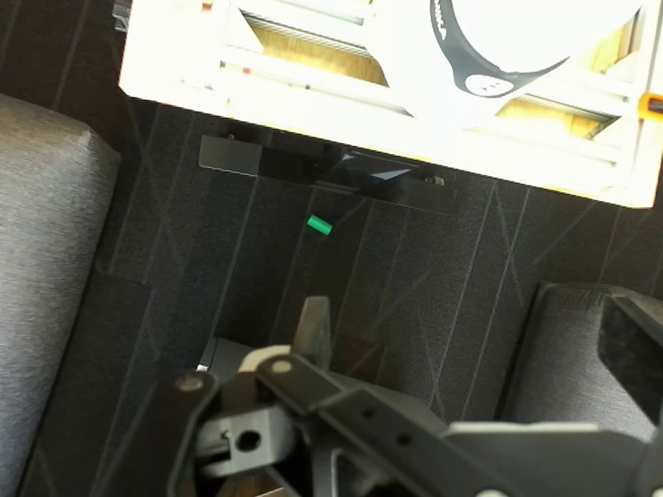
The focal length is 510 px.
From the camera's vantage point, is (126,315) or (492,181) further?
(492,181)

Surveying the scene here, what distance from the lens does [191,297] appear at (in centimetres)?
129.5

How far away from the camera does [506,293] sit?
145.7 centimetres

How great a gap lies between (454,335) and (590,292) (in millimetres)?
390

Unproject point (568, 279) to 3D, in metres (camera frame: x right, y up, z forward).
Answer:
(0.722, -0.094, 1.492)

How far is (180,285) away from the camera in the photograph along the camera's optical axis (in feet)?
4.23

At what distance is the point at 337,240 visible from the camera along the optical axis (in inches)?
53.10

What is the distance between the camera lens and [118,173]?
1.25 m

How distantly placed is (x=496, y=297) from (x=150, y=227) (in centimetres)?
95.7

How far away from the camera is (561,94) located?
52.4 centimetres

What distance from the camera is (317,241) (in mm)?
1339

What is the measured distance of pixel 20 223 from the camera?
34.63 inches

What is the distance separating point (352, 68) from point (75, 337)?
1.04 metres

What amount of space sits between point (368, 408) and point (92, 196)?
42.54 inches

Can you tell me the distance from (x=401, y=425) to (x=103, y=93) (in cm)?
133.3

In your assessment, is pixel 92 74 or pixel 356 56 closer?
pixel 356 56

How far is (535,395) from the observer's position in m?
1.34

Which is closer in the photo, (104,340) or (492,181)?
(104,340)

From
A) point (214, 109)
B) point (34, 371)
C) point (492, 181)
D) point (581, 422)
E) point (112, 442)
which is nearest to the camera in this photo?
point (214, 109)

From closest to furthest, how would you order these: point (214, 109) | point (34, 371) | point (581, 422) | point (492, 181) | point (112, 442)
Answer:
point (214, 109) < point (34, 371) < point (581, 422) < point (112, 442) < point (492, 181)

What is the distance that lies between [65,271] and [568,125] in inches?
36.47

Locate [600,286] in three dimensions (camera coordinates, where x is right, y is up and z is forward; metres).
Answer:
(0.684, -0.097, 1.236)

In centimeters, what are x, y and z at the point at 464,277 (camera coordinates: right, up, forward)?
(38.3, -8.4, 142.8)
